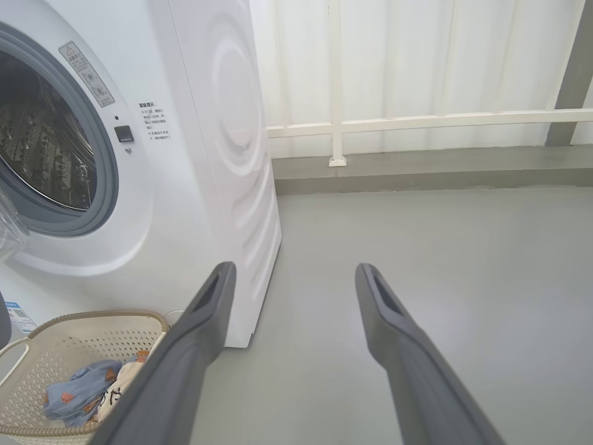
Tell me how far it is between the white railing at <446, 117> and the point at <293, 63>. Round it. 63cm.
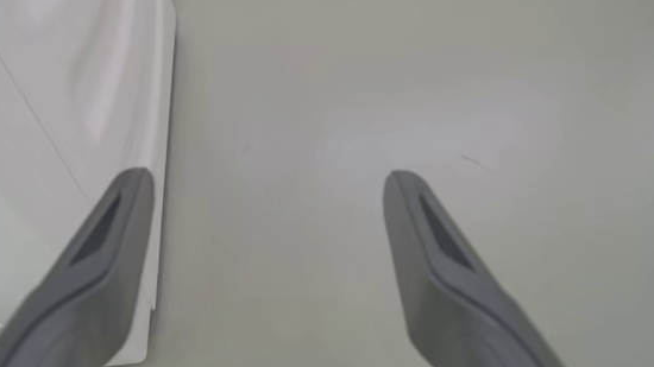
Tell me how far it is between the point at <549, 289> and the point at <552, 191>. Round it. 9cm.
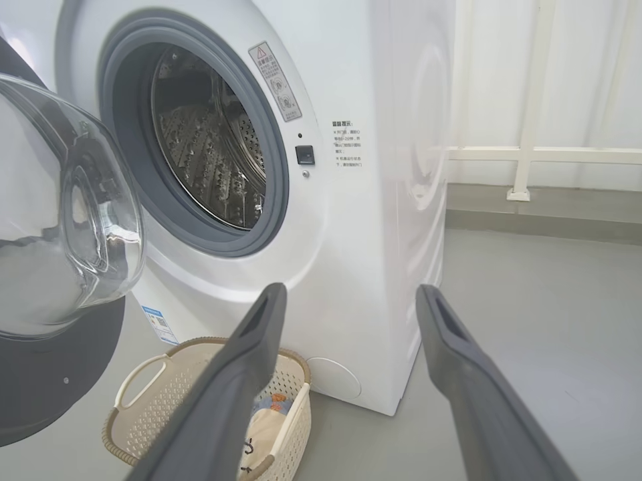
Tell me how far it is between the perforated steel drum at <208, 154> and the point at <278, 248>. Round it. 42cm.
